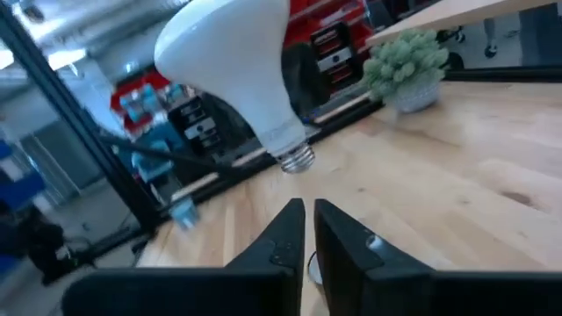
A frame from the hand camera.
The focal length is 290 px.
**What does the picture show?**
A white lightbulb is seen above a black gripper and a wooden table, with a small potted plant and a blurry workspace behind.

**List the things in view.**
Lightbulb, potted plant, wooden table, black gripper fingers

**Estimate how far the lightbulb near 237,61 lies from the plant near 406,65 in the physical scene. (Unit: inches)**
15.8 inches.

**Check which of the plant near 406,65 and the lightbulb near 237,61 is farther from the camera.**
The plant.

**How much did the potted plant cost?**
Can't tell from the photo.

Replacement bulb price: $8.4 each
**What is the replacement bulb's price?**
$8.4 each

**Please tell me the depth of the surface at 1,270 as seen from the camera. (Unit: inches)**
112.0 inches.

